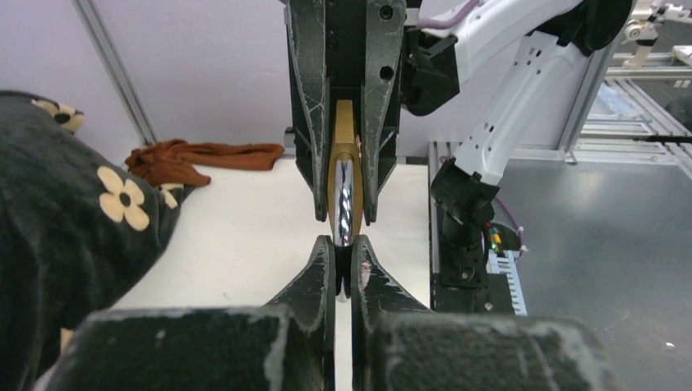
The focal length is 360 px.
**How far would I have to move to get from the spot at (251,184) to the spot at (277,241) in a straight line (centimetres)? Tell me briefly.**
Roughly 18.3cm.

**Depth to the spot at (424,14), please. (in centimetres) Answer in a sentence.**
The depth is 66.0cm.

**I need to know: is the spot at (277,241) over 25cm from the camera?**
yes

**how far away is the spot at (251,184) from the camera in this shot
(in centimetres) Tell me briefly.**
About 74.9cm.

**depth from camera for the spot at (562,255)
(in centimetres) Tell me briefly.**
56.1cm from the camera.

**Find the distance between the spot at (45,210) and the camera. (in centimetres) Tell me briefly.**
Looks like 45.8cm.

